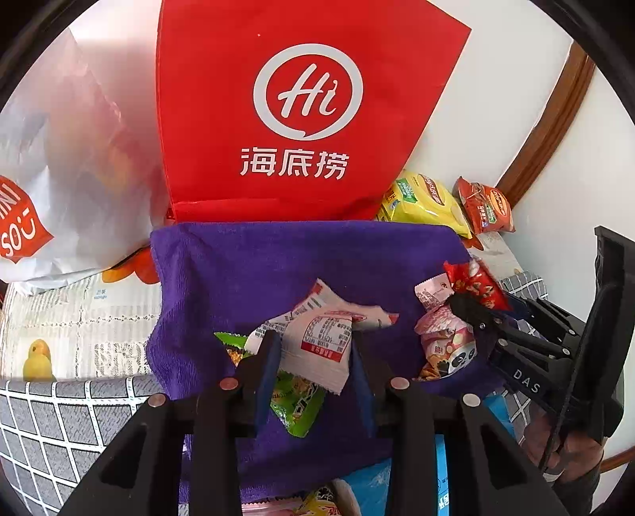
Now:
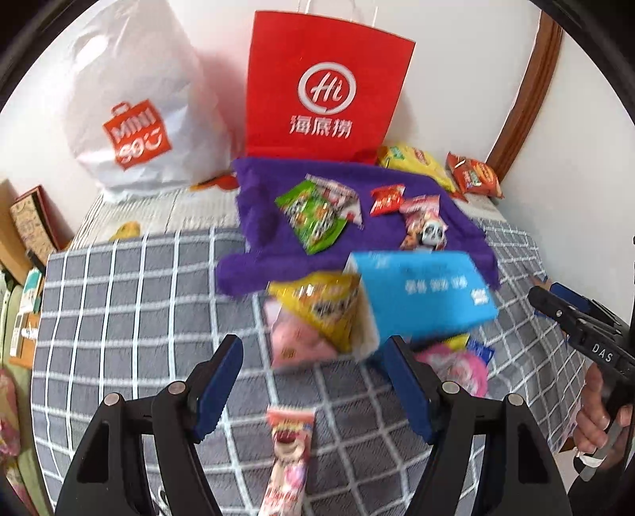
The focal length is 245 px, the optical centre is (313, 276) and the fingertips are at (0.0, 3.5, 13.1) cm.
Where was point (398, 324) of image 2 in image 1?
out of view
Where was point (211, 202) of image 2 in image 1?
[127, 311]
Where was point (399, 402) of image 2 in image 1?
out of view
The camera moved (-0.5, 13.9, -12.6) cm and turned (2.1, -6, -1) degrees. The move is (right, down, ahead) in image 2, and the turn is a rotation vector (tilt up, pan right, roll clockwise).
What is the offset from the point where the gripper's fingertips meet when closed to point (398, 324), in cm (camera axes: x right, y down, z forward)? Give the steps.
In image 1: out of view, so can't triangulate
Depth ≈ 17.7 cm
Right of the camera ≈ 6.5 cm
Down from the camera ≈ 3.7 cm
From the fingertips = (right, down, depth) - fingertips = (6.5, 3.7, 17.7) - (0.0, 3.5, 13.1) = (6.5, 0.2, 4.6) cm
Between the fingers? no
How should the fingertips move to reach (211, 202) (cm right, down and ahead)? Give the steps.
In image 1: (127, 311)
Lens distortion: too large to triangulate
Depth ≈ 31.1 cm
Right of the camera ≈ -14.3 cm
Down from the camera ≈ -10.4 cm
From the fingertips = (right, down, depth) - fingertips = (-14.3, -10.4, 31.1) - (0.0, 3.5, 13.1) = (-14.3, -13.9, 18.0) cm
Between the fingers? no
